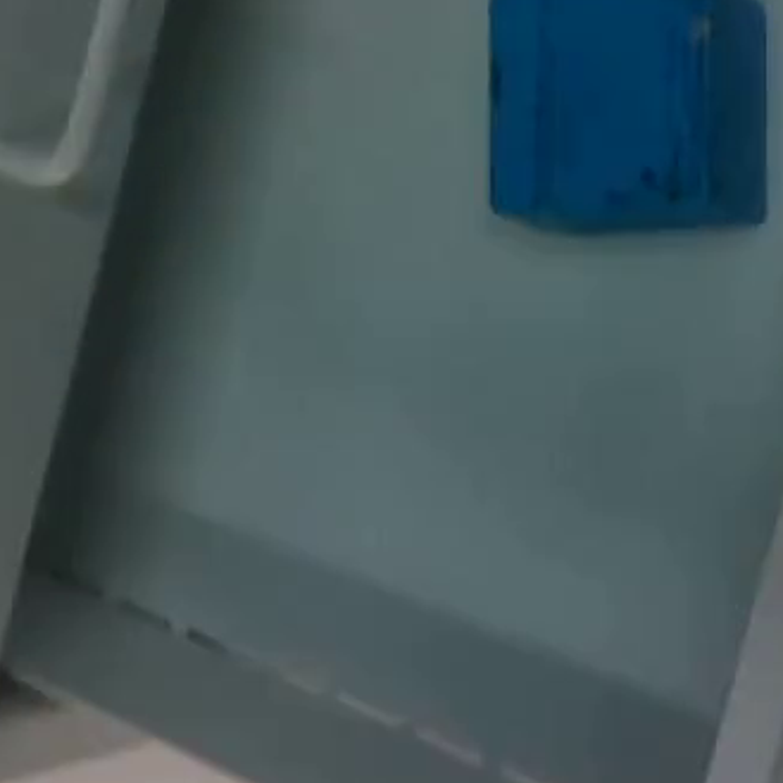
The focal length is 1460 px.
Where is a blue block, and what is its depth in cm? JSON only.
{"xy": [627, 63], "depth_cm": 30.8}
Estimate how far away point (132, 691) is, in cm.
37.6
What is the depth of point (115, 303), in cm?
43.9
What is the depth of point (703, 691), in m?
0.34
